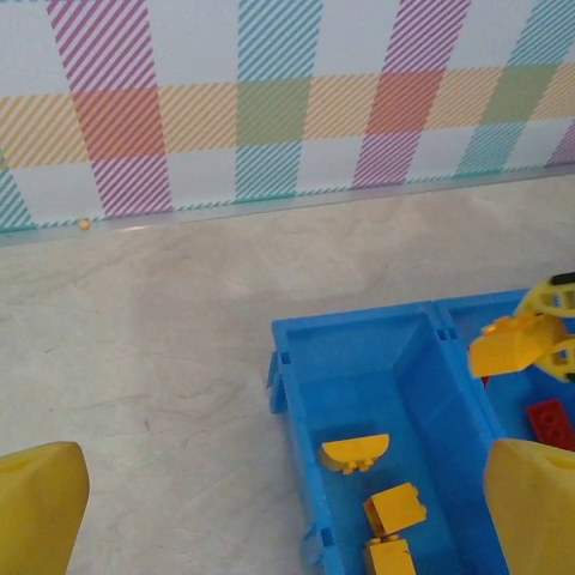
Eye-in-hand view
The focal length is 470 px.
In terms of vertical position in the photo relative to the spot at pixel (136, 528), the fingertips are further up.
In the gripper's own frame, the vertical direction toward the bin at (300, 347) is down.
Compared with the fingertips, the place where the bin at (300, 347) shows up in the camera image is higher.
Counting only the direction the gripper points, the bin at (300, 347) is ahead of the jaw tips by 30cm.
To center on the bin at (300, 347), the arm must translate right.
